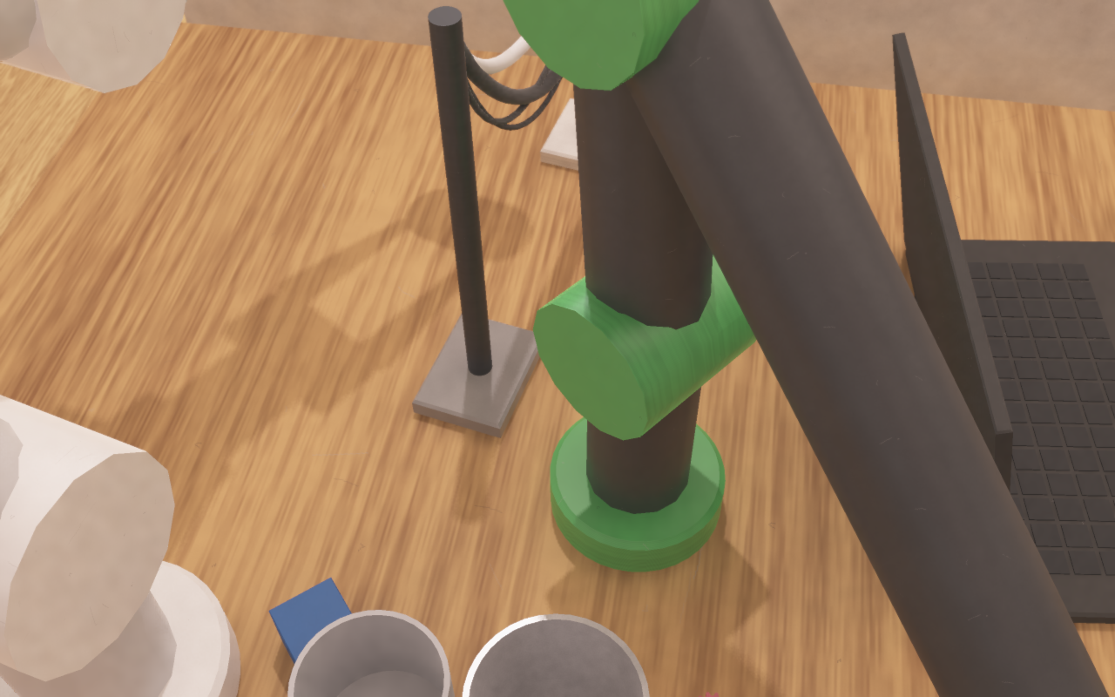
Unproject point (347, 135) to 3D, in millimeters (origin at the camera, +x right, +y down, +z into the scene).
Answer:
(-182, -184, 990)

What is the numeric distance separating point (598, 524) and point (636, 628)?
2.62 inches

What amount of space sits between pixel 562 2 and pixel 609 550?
1.205 feet

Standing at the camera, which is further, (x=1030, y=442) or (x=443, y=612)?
(x=1030, y=442)

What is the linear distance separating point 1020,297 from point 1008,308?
0.017 metres

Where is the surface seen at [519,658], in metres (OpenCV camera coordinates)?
(-0.020, 0.160, 0.592)

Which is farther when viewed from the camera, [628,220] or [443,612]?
[443,612]

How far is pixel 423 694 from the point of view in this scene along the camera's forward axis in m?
0.666

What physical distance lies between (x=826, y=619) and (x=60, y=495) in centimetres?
44.5

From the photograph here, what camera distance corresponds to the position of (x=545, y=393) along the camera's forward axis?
81.0 centimetres

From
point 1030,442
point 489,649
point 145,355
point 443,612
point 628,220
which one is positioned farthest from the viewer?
point 145,355

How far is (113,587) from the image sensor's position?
1.738 feet

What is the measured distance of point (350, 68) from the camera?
3.443 ft

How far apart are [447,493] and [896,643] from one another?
297 millimetres

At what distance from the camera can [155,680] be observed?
2.057ft

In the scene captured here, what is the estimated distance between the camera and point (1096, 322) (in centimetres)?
82.9

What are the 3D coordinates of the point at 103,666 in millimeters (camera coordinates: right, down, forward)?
(-230, 161, 580)

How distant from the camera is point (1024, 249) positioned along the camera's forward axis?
87.8 centimetres

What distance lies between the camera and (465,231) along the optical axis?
0.692 metres

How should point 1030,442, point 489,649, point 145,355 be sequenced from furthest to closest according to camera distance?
point 145,355 > point 1030,442 > point 489,649

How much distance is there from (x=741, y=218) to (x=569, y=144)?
0.529 metres

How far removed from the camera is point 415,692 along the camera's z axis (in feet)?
2.190
